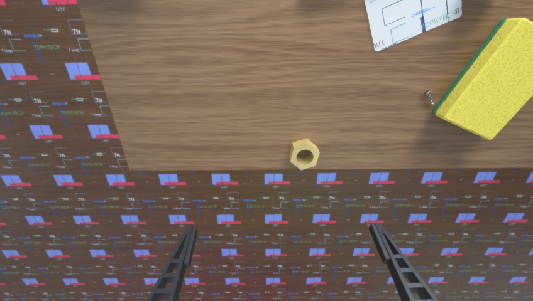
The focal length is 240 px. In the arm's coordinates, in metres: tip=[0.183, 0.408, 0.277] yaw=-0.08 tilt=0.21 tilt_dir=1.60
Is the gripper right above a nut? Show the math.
Nut: at (305, 160)
Spot straight below the gripper: (273, 111)
Gap right in the picture ≈ 0.041 m
Gap up in the picture ≈ -0.063 m
Picture right, in the arm's axes = (cos(yaw), sin(yaw)) = (cos(-0.08), sin(-0.08)) = (0.997, -0.080)
Picture up, in the arm's axes = (-sin(yaw), cos(yaw)) = (0.080, 0.997)
Move = gap right × picture right + gap up × picture up = 0.041 × (0.997, -0.080) + (-0.063) × (0.080, 0.997) = (0.036, -0.066) m
Target = tip + move = (0.183, 0.408) + (0.036, -0.066) = (0.219, 0.342) m
Length of the move = √(0.036² + (-0.066)²) = 0.075 m
Lined up (within 0.02 m)? 0.075 ≥ 0.02, so no
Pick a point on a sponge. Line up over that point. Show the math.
Sponge: at (492, 81)
Spot straight below the gripper: (273, 111)
Gap right in the picture ≈ 0.221 m
Gap up in the picture ≈ 0.039 m
Picture right, in the arm's axes = (cos(yaw), sin(yaw)) = (cos(-0.08), sin(-0.08)) = (0.997, -0.080)
Picture up, in the arm's axes = (-sin(yaw), cos(yaw)) = (0.080, 0.997)
Move = gap right × picture right + gap up × picture up = 0.221 × (0.997, -0.080) + 0.039 × (0.080, 0.997) = (0.223, 0.021) m
Target = tip + move = (0.183, 0.408) + (0.223, 0.021) = (0.406, 0.429) m
Length of the move = √(0.223² + 0.021²) = 0.224 m
Lined up already (within 0.02 m)? 0.224 ≥ 0.02, so no
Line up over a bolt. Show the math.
Bolt: at (429, 96)
Spot straight below the gripper: (273, 111)
Gap right in the picture ≈ 0.175 m
Gap up in the picture ≈ 0.017 m
Picture right, in the arm's axes = (cos(yaw), sin(yaw)) = (cos(-0.08), sin(-0.08)) = (0.997, -0.080)
Picture up, in the arm's axes = (-sin(yaw), cos(yaw)) = (0.080, 0.997)
Move = gap right × picture right + gap up × picture up = 0.175 × (0.997, -0.080) + 0.017 × (0.080, 0.997) = (0.176, 0.003) m
Target = tip + move = (0.183, 0.408) + (0.176, 0.003) = (0.359, 0.411) m
Length of the move = √(0.176² + 0.003²) = 0.176 m
Lined up already (within 0.02 m)? 0.176 ≥ 0.02, so no
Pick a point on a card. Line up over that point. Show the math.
Card: at (407, 18)
Spot straight below the gripper: (273, 111)
Gap right in the picture ≈ 0.132 m
Gap up in the picture ≈ 0.096 m
Picture right, in the arm's axes = (cos(yaw), sin(yaw)) = (cos(-0.08), sin(-0.08)) = (0.997, -0.080)
Picture up, in the arm's axes = (-sin(yaw), cos(yaw)) = (0.080, 0.997)
Move = gap right × picture right + gap up × picture up = 0.132 × (0.997, -0.080) + 0.096 × (0.080, 0.997) = (0.139, 0.085) m
Target = tip + move = (0.183, 0.408) + (0.139, 0.085) = (0.322, 0.493) m
Length of the move = √(0.139² + 0.085²) = 0.163 m
Lined up already (within 0.02 m)? 0.163 ≥ 0.02, so no
